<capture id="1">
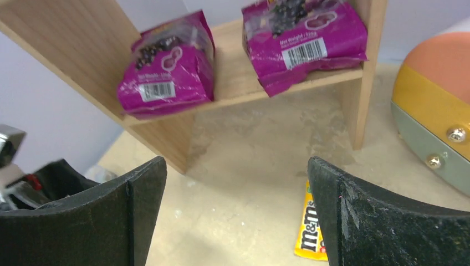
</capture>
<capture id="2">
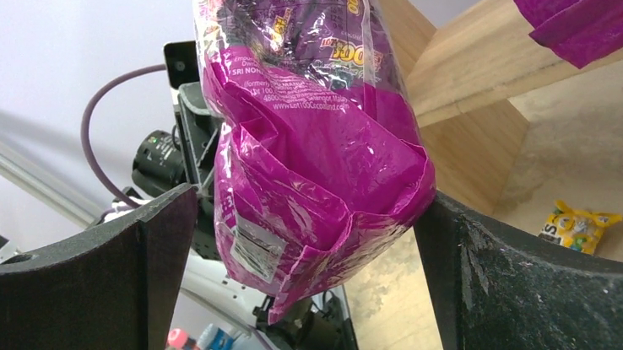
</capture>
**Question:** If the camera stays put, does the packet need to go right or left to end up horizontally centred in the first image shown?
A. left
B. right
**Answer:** A

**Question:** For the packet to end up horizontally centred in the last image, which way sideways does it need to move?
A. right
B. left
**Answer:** B

